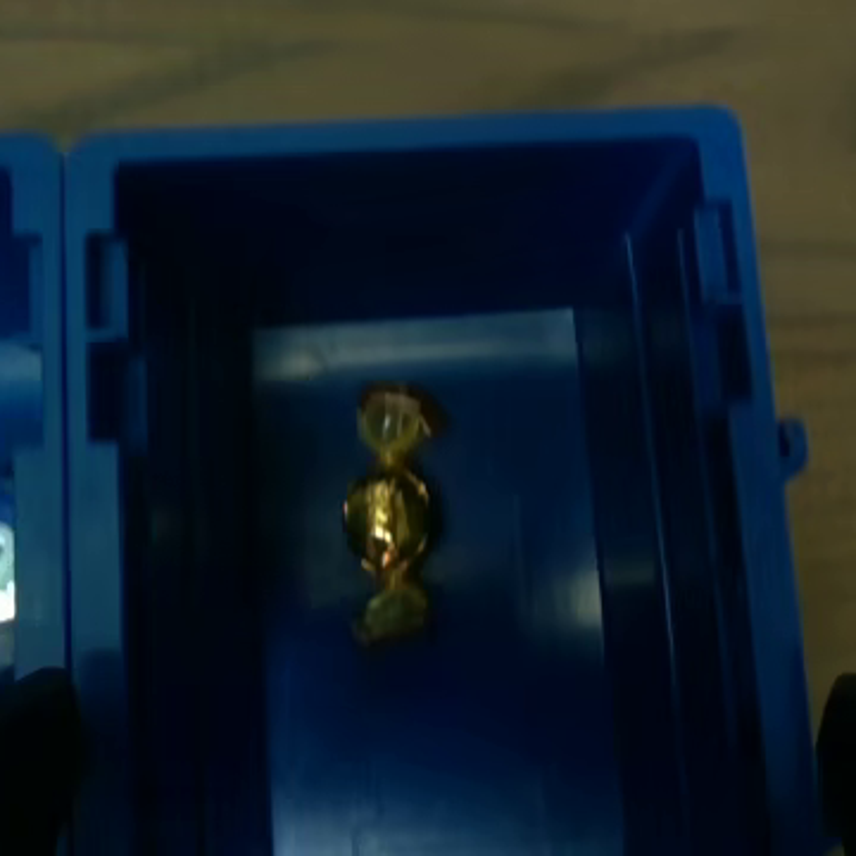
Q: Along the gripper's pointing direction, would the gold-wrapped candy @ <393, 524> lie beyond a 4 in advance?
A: Nope.
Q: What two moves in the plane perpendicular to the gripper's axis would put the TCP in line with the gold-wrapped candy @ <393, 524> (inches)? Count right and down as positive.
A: (-0.6, 1.0)
